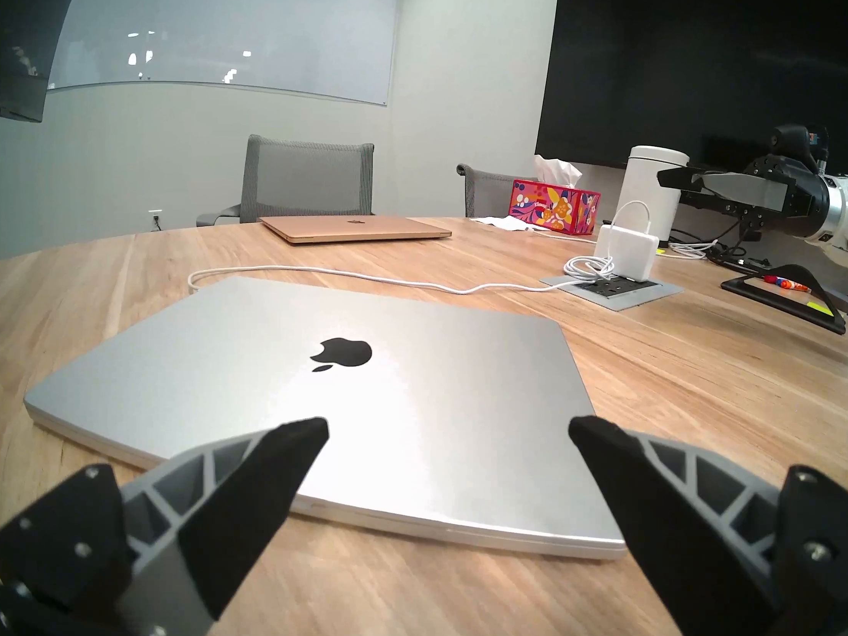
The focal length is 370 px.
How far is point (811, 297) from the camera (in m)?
0.725
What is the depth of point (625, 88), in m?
1.122
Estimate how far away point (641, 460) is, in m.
0.077
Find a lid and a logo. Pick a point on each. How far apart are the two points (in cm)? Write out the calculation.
Lid: pixel (639, 152), depth ≈ 98.3 cm
Logo: pixel (343, 353), depth ≈ 23.9 cm
Difference across the image ≈ 78.1 cm
Depth difference = 98.3 − 23.9 = 74.4 cm
Straight-line distance = √(difference across the image² + depth difference²) = √(78.1² + 74.4²) = 107.9 cm
